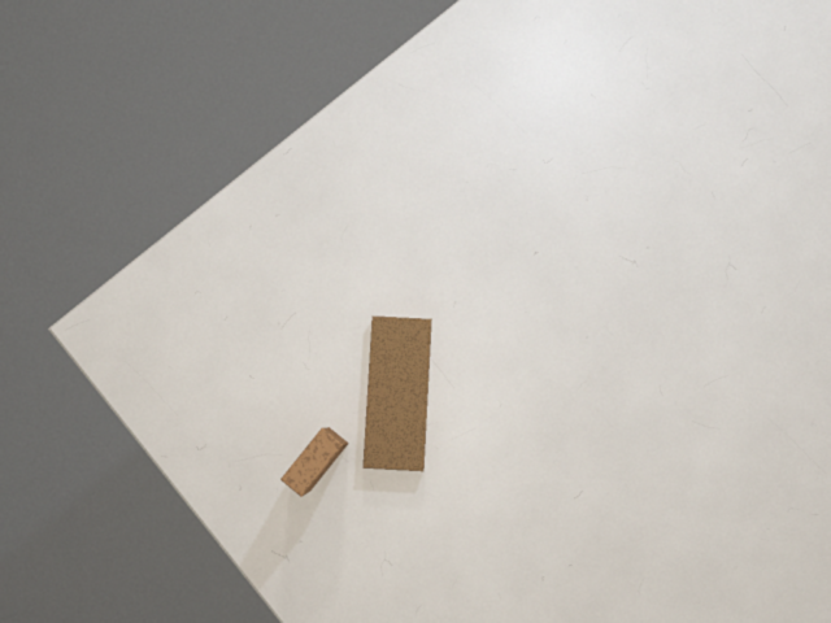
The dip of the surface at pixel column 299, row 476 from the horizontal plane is 0 deg.
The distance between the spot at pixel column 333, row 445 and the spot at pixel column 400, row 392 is 6.7 cm.
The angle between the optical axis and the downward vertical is 7 deg.
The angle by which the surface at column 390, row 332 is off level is 0 deg.
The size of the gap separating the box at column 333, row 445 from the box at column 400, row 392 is 1.1 cm.
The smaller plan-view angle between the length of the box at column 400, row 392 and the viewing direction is 3 deg.
